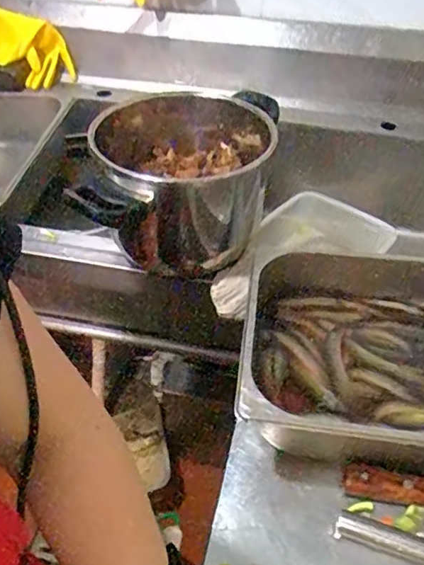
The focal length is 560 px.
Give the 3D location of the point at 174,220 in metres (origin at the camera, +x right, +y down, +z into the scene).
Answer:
(-0.052, -0.083, 0.769)

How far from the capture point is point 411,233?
3.981 ft

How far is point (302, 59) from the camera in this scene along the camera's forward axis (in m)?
1.149

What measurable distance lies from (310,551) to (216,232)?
40.1 centimetres

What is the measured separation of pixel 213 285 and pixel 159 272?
0.087 meters

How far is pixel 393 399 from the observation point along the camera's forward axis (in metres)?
0.614

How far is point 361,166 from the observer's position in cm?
124.0

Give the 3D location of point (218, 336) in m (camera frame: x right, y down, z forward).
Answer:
(0.008, 0.079, 0.811)

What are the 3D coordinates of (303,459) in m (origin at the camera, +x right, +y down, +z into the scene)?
(0.098, 0.192, 0.602)

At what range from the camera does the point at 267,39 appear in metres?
1.154

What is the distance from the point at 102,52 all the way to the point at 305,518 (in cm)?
107.4

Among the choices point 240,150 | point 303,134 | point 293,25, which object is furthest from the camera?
point 303,134

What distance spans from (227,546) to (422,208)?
89.4 centimetres

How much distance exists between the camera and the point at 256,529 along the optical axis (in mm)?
556

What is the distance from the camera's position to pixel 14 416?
30.0cm

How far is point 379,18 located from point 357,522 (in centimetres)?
97.2

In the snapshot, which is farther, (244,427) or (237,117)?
(237,117)

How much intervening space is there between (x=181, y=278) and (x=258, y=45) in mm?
617

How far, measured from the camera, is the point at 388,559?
1.745 ft

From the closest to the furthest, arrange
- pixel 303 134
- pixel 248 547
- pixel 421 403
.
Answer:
pixel 248 547
pixel 421 403
pixel 303 134

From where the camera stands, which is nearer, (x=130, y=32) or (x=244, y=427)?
(x=244, y=427)

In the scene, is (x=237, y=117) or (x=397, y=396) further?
(x=237, y=117)

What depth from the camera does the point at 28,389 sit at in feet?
1.009
